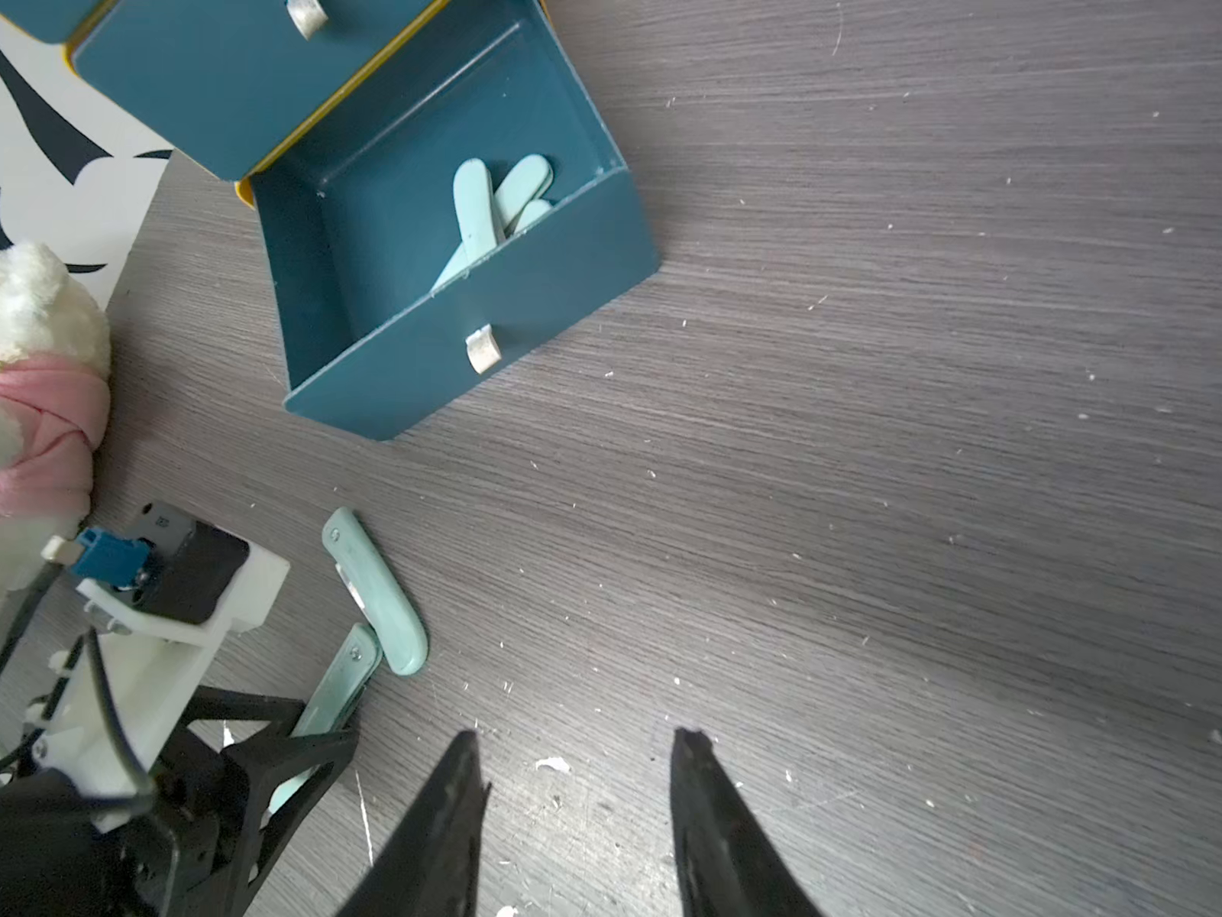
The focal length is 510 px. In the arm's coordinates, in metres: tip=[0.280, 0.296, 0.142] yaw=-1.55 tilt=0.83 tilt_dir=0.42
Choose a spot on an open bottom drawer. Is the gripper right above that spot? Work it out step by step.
Open bottom drawer: at (516, 318)
Spot straight below the gripper: (717, 685)
Offset right in the picture ≈ -0.080 m
Offset up in the picture ≈ 0.155 m
Picture right, in the arm's axes = (cos(yaw), sin(yaw)) = (cos(-1.55), sin(-1.55)) = (0.021, -1.000)
Picture up, in the arm's axes = (-sin(yaw), cos(yaw)) = (1.000, 0.021)
Move = offset right × picture right + offset up × picture up = -0.080 × (0.021, -1.000) + 0.155 × (1.000, 0.021) = (0.153, 0.083) m
New position = tip + move = (0.280, 0.296) + (0.153, 0.083) = (0.433, 0.379) m
Distance to move = √(0.153² + 0.083²) = 0.174 m
Lined up (within 0.02 m)? 0.174 ≥ 0.02, so no
